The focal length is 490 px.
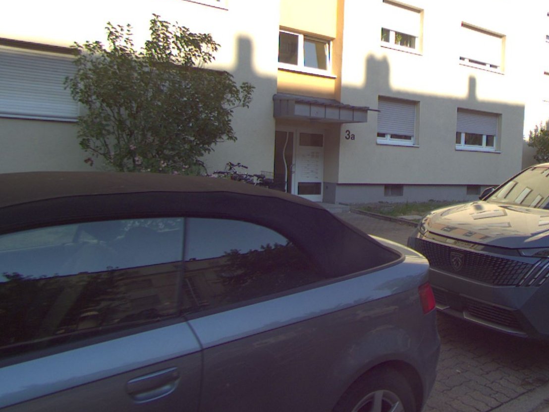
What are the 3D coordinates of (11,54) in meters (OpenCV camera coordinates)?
(-4.87, -2.75, 9.90)

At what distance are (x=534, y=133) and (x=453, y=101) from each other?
29.9 feet

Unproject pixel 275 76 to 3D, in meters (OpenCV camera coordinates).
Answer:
(0.06, -3.11, 12.29)

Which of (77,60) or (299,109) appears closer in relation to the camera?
(77,60)

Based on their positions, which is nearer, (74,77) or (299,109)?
(74,77)

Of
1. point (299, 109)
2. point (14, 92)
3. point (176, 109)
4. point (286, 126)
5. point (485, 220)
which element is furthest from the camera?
point (286, 126)

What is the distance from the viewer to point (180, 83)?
10032 millimetres

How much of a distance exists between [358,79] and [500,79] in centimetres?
651

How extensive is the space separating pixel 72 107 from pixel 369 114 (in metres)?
7.56

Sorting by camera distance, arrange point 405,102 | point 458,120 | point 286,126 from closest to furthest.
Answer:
point 286,126 < point 405,102 < point 458,120

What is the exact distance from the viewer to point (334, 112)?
39.3 ft

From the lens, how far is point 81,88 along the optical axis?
28.5 feet

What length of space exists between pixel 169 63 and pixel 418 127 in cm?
864

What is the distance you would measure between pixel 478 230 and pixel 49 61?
915 centimetres

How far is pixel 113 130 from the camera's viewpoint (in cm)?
1002

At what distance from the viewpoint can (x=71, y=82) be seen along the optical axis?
1040 cm

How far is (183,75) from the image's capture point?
10128 millimetres

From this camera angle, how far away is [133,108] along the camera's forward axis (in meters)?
9.36

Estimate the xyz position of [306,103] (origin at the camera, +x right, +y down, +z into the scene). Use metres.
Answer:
(0.80, -2.34, 11.58)

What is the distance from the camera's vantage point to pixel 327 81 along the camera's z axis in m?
13.5

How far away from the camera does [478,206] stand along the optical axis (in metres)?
4.59

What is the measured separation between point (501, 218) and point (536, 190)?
2130 mm

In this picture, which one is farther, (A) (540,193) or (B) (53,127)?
(B) (53,127)
